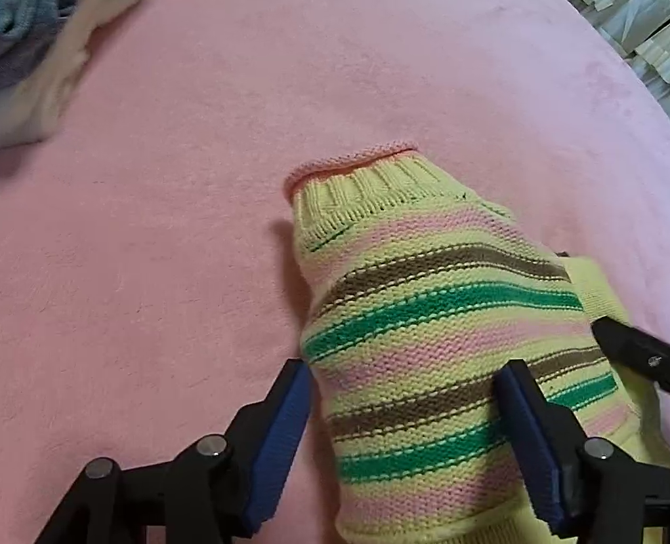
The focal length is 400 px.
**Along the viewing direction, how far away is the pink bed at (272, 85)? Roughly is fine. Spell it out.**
twenty-three centimetres

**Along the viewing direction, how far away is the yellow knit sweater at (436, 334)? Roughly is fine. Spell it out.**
eleven centimetres

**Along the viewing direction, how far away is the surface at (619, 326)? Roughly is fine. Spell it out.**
fifteen centimetres

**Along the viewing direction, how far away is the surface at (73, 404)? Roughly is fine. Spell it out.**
twelve centimetres

